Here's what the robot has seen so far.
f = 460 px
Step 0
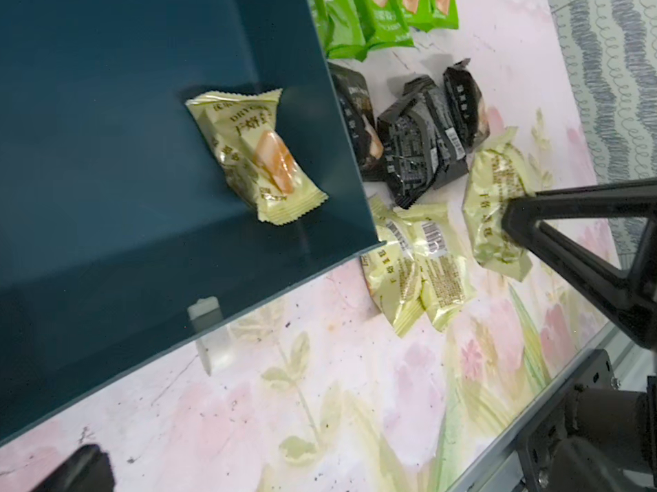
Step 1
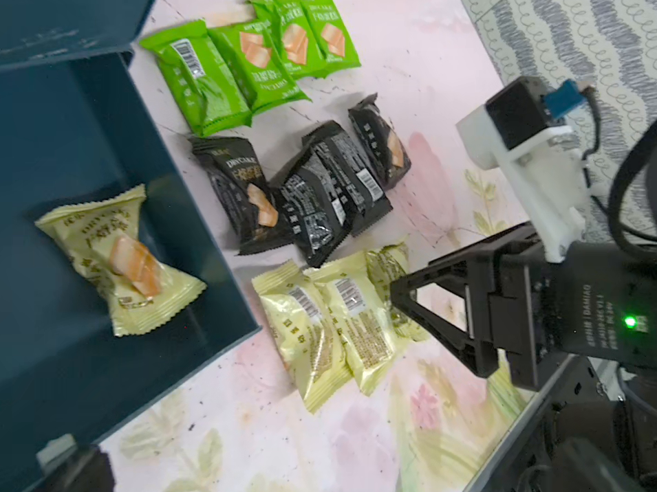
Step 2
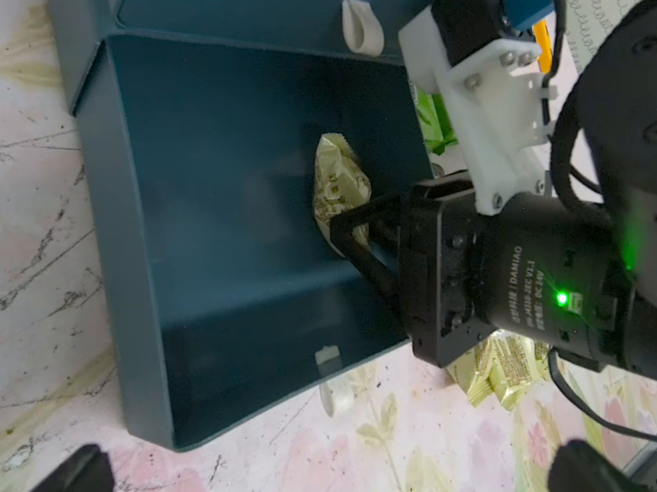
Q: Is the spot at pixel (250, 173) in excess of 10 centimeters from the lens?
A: Yes.
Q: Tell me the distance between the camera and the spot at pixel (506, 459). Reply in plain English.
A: It's roughly 36.4 centimeters from the lens.
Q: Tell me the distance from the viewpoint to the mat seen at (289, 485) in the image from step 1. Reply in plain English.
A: 28.7 centimeters or so.
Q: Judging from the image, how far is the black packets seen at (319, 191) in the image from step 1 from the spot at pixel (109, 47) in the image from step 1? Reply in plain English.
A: Best guess: 15.4 centimeters.
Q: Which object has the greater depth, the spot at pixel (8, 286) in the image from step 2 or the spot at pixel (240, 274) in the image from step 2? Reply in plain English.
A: That would be the spot at pixel (240, 274) in the image from step 2.
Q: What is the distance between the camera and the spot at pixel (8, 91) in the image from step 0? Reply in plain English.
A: About 19.7 centimeters from the camera.
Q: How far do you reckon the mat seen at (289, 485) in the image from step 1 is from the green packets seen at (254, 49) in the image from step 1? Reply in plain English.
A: Roughly 28.1 centimeters.
